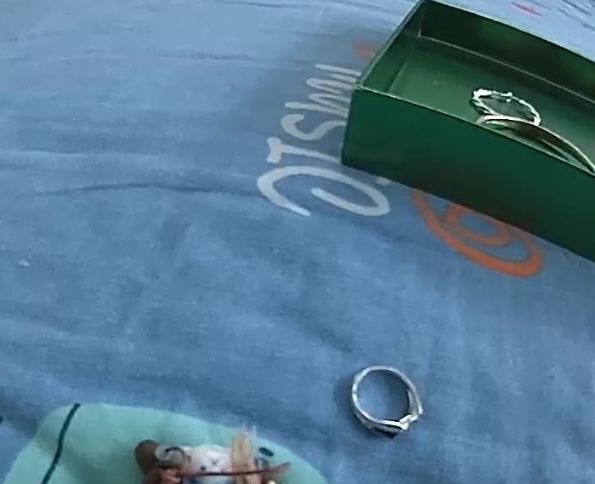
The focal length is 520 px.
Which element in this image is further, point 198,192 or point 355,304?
point 198,192

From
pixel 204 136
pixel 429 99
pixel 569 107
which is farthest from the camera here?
pixel 569 107

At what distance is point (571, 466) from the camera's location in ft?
0.407

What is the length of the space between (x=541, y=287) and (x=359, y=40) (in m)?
0.231

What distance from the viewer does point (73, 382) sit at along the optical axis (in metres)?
0.127

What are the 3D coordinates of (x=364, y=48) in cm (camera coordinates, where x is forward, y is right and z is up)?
(33.0, 4.5, 13.1)

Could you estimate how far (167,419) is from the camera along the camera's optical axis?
122mm

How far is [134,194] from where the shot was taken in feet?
0.605

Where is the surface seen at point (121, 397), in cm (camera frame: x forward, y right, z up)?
(12.5, -4.5, -3.9)

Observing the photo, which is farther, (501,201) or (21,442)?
(501,201)

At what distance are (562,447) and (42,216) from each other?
187mm

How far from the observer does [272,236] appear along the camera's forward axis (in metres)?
0.173

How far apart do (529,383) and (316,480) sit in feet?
0.241

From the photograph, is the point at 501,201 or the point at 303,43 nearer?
the point at 501,201

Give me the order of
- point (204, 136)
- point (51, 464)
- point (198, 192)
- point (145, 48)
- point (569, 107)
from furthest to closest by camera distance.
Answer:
point (569, 107) → point (145, 48) → point (204, 136) → point (198, 192) → point (51, 464)

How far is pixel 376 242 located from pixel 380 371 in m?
0.051

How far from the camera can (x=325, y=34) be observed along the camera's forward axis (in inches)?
13.47

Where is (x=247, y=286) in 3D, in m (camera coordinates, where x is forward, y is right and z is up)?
(0.156, -0.015, -0.013)

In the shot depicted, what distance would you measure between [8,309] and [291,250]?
0.300 feet

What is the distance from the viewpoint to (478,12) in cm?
50.7

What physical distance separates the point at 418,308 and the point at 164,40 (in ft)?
0.810

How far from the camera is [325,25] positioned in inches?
14.18

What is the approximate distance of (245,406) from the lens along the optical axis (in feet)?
0.419
